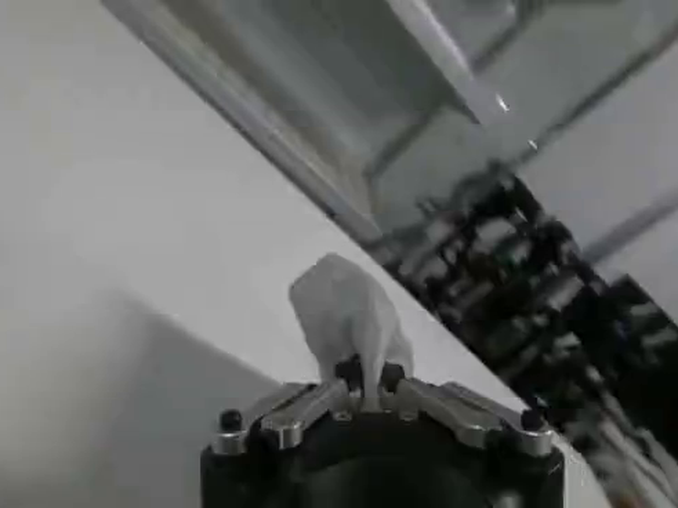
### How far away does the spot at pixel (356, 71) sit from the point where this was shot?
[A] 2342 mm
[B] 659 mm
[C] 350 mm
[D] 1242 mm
[D]

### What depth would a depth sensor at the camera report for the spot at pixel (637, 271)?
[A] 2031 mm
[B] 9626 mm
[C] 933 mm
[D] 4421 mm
[A]

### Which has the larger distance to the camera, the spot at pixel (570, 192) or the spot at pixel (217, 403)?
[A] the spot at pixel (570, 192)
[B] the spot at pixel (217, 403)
[A]

